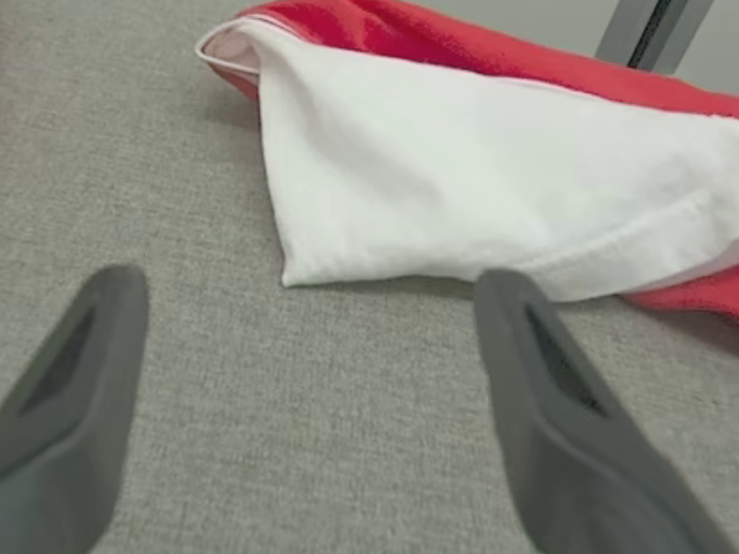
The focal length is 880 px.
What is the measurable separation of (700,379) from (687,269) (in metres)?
0.028

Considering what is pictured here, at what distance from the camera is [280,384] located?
0.654 feet

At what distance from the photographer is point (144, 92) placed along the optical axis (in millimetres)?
279

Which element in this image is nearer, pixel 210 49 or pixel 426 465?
pixel 426 465

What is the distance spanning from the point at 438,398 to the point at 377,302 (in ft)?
0.106

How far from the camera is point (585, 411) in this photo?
8.3 cm

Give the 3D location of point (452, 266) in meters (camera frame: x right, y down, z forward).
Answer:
(0.022, -0.003, 0.226)

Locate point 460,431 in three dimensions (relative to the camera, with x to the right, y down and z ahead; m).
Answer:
(0.021, 0.034, 0.200)

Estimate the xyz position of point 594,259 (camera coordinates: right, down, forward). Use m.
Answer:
(0.059, -0.005, 0.230)

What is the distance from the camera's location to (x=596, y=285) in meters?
0.234

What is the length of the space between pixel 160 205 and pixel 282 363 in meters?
0.062

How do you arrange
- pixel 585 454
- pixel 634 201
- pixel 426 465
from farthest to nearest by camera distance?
pixel 634 201 → pixel 426 465 → pixel 585 454

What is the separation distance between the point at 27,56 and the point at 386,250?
0.467 ft

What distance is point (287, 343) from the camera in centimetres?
20.9

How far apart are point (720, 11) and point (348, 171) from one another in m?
0.563

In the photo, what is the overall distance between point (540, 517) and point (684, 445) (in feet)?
0.465

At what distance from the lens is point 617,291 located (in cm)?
23.7

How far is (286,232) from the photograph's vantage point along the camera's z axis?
0.228 meters

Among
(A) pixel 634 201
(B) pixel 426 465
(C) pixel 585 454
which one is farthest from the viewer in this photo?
(A) pixel 634 201

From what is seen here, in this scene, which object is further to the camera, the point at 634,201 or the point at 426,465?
the point at 634,201

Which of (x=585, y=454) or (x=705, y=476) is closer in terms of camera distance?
(x=585, y=454)

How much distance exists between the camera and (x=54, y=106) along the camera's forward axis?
0.261 meters

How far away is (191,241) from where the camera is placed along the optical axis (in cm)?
22.7
